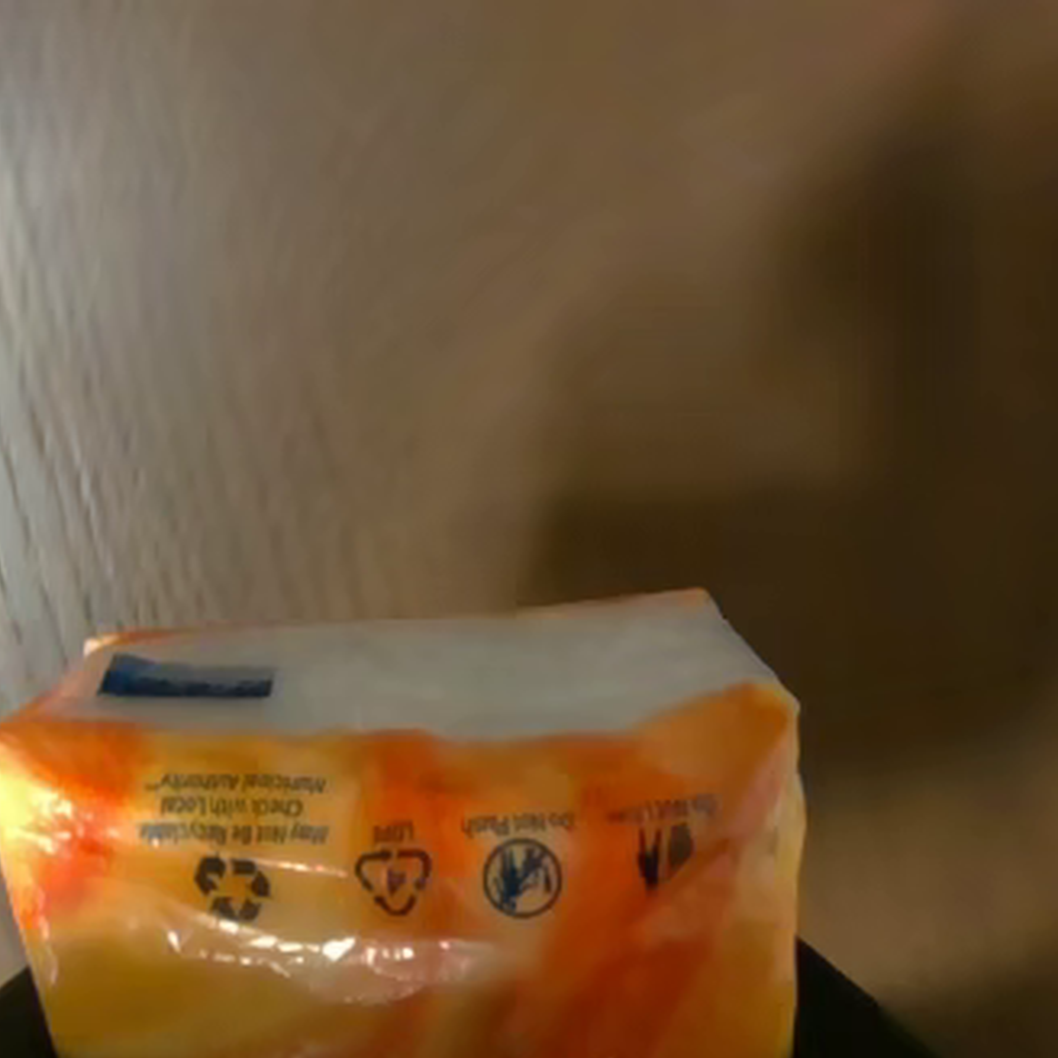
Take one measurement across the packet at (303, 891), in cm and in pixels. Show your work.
Physical span ≈ 5.0 cm
Edges: (10, 903), (796, 872)
Span in pixels = √((796 − 10)² + (903 − 872)²) = 787 px
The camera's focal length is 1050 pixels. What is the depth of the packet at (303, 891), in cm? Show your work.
Distance from the camera = focal length × physical span / span in pixels = 1050 × 5.0 / 787 = 6.7 cm
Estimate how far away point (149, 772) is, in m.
0.065
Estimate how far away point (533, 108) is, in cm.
12.7
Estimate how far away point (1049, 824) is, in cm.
15.8
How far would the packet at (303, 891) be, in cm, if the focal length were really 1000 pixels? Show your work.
Distance from the camera = focal length × physical span / span in pixels = 1000 × 5.0 / 787 = 6.4 cm
